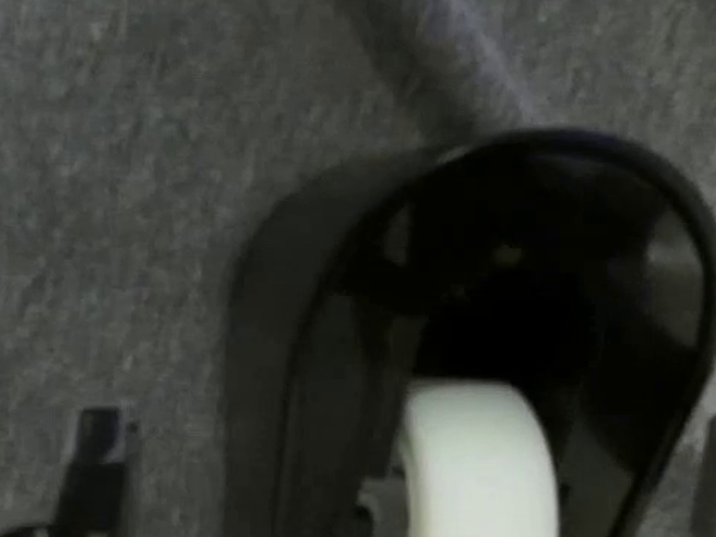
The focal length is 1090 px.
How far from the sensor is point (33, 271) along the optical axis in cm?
20.2

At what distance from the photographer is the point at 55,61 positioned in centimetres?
19.6

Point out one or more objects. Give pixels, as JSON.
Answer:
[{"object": "tape dispenser", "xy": [301, 406]}]

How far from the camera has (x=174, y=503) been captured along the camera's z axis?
21.7 centimetres

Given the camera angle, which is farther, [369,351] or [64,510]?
[369,351]

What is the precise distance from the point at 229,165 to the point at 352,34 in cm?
3.3

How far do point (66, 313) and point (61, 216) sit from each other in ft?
0.061

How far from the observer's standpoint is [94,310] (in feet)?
0.677

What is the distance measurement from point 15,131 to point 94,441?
8.0cm

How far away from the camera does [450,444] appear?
0.171 metres

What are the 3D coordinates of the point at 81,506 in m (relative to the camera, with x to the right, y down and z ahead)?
(-0.032, 0.028, 0.122)

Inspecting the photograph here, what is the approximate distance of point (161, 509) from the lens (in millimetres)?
217

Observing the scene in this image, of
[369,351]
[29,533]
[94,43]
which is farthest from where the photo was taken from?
[94,43]

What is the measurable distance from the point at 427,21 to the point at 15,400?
0.350 feet

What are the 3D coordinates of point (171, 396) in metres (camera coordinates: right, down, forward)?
(-0.037, 0.025, 0.213)

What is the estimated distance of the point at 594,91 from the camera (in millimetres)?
220

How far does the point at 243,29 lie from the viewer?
0.665ft
